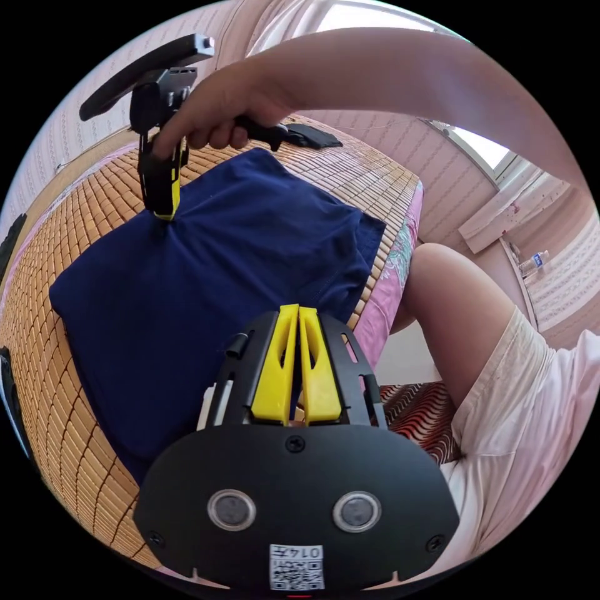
- Estimate the distance from the camera to the surface at 201,385. Tell me briefly.
- It's roughly 13.9 centimetres from the lens.
- How far off is the surface at 240,324 from whoever took this picture? Tell me briefly.
- It's about 17.0 centimetres away.
- Quick sanity check: the surface at 285,243 more than 48 centimetres out from the camera? (yes/no)
- no
